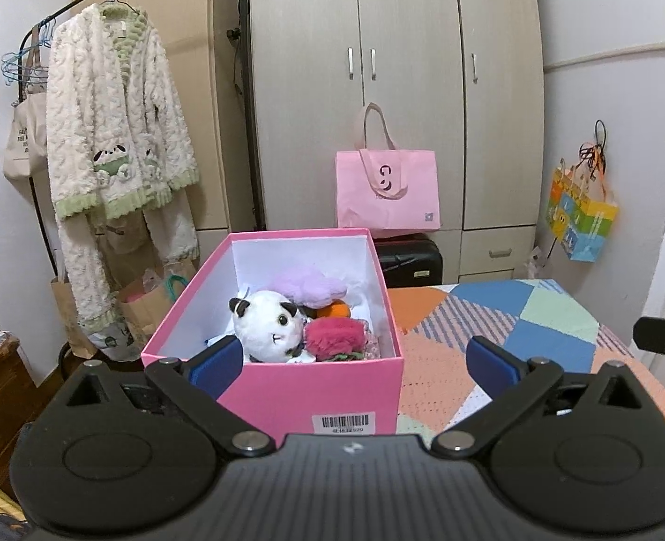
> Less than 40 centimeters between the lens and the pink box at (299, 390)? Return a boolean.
true
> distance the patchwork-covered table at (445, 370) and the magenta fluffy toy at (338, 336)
approx. 13.8 centimeters
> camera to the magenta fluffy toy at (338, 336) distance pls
approx. 33.7 centimeters
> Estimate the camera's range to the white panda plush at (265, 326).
approx. 32.5 centimeters
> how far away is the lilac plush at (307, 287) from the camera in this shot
approx. 40.5 centimeters
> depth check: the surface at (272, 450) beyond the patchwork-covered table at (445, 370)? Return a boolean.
false
